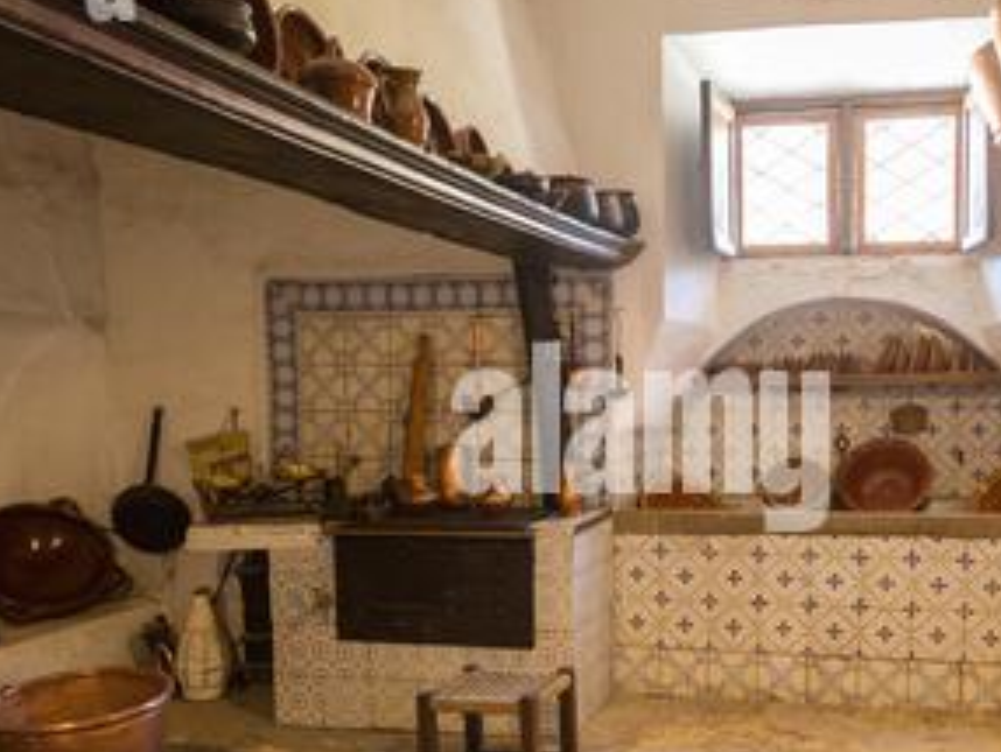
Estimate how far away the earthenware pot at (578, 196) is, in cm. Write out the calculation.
Edges: (583, 176), (583, 222)
Actual size ≈ 15.8 cm
Apparent size = 222 − 176 = 46 px
Focal length ≈ 1090 px
Depth = focal length × actual size / apparent size = 1090 × 15.8 / 46 = 374.4 cm
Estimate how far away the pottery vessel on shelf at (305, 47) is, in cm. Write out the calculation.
Edges: (297, 7), (297, 79)
Actual size ≈ 17.2 cm
Apparent size = 79 − 7 = 72 px
Depth = focal length × actual size / apparent size = 1090 × 17.2 / 72 = 260.4 cm
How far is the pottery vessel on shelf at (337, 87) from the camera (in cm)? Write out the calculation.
Edges: (297, 70), (372, 119)
Actual size ≈ 19.2 cm
Apparent size = √((372 − 297)² + (119 − 70)²) = 90 px
Depth = focal length × actual size / apparent size = 1090 × 19.2 / 90 = 232.5 cm
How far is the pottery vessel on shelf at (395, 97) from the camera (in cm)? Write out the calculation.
Edges: (371, 61), (426, 145)
Actual size ≈ 24.8 cm
Apparent size = √((426 − 371)² + (145 − 61)²) = 100 px
Depth = focal length × actual size / apparent size = 1090 × 24.8 / 100 = 270.3 cm
